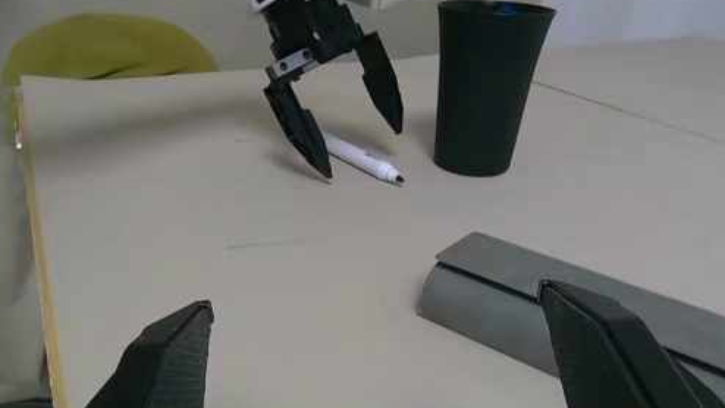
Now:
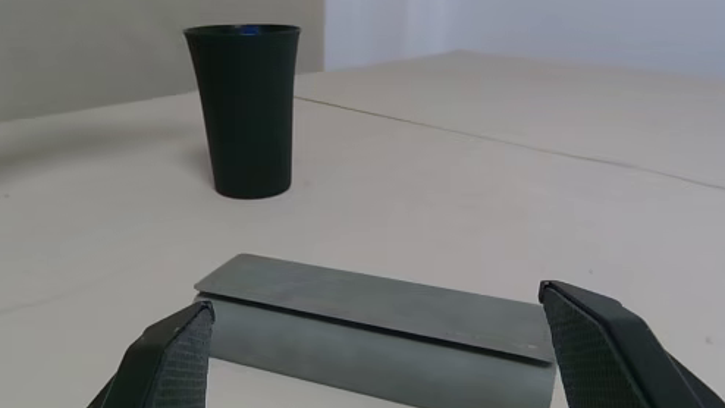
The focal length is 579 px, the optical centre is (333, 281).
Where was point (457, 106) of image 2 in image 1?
[690, 103]
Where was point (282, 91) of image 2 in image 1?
[524, 74]
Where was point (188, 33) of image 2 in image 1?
[441, 6]
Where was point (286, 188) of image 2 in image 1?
[505, 170]
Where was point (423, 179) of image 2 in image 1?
[650, 181]
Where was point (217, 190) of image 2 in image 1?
[436, 162]
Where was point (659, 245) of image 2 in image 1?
out of view
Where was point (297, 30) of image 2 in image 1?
[552, 12]
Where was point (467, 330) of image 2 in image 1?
[715, 352]
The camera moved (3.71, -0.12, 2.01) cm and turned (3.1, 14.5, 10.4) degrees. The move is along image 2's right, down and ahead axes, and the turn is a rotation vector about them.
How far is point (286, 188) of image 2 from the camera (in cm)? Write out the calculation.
Same point in image 1: (505, 170)
Lens distortion: small
Corrected for the turn = (505, 170) rotated by (-3.1, -14.5, -10.4) degrees = (335, 191)
Parallax in x = 335 - 286 = 49 px
Pixels from centre = 335 - 333 = 2 px
Depth = (focal length · move right - pixels from centre · move ahead) / parallax = (579 · 3.71 - 2 · 2.01) / 49 = (2148.09 - 4.02) / 49 = 2144.07 / 49 = 43.8 cm
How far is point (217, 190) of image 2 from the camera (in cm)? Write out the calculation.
Same point in image 1: (436, 162)
Lens distortion: small
Corrected for the turn = (436, 162) rotated by (-3.1, -14.5, -10.4) degrees = (269, 192)
Parallax in x = 269 - 217 = 52 px
Pixels from centre = 269 - 333 = -64 px
Depth = (focal length · move right - pixels from centre · move ahead) / parallax = (579 · 3.71 - (-64) · 2.01) / 52 = (2148.09 - (-128.64)) / 52 = 2276.73 / 52 = 43.8 cm
